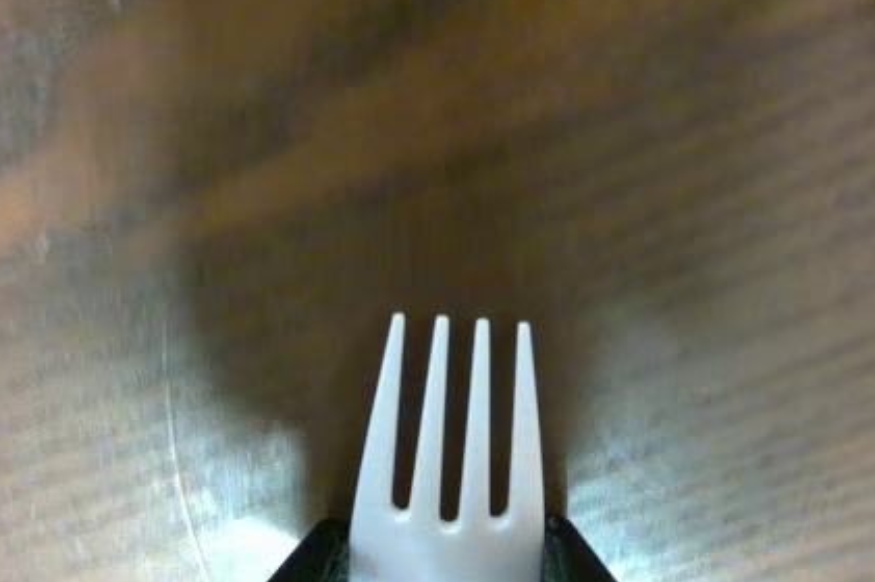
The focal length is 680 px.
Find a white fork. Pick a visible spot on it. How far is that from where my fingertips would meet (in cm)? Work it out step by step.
Where the fingertips would meet: pixel (437, 573), depth ≈ 9.5 cm
White fork: pixel (441, 574), depth ≈ 9.6 cm
Forward = object depth − fingertip depth = 9.6 − 9.5 = 0.1 cm
Right of the fingertips ≈ 0.1 cm
Down from the fingertips ≈ 0.0 cm
Distance = √(forward² + right² + down²) = √(0.1² + 0.1² + 0.0²) = 0.1 cm
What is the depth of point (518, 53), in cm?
7.3
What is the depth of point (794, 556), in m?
0.096
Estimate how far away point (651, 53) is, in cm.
7.3
